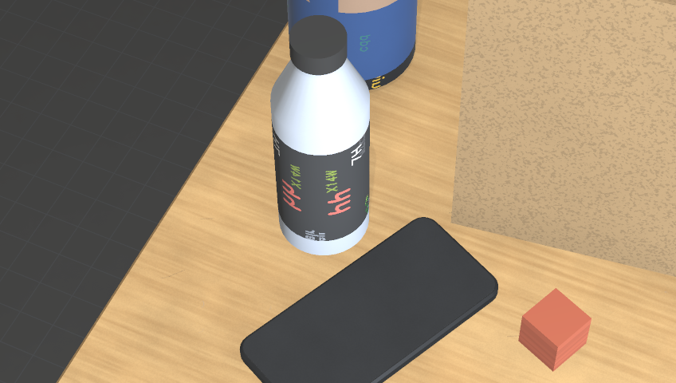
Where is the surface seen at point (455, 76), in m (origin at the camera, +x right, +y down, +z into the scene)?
(0.075, -0.073, 1.016)

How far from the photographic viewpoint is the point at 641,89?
2.649ft

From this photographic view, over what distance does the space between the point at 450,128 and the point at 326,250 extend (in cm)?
12.1

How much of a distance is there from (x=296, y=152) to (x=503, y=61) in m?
0.123

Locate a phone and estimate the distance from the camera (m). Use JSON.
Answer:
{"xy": [374, 312], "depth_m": 0.904}

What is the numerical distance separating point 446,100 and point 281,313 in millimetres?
190

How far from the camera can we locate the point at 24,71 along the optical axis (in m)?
1.960

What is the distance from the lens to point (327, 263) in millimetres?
934

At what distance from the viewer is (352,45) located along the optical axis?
0.966 m

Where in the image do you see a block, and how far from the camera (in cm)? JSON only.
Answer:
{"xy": [554, 329], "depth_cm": 87.4}

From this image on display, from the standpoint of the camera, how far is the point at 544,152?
0.871 meters

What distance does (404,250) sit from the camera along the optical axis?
92.8cm

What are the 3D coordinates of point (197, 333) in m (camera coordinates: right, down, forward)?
(-0.080, 0.081, 0.907)

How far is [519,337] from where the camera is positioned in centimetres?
89.8

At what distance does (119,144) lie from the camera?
1892 millimetres

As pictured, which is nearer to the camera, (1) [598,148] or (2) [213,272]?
(1) [598,148]

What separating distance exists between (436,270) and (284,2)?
3.755 ft

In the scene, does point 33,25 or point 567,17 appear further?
point 33,25

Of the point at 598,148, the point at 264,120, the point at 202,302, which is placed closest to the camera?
the point at 598,148
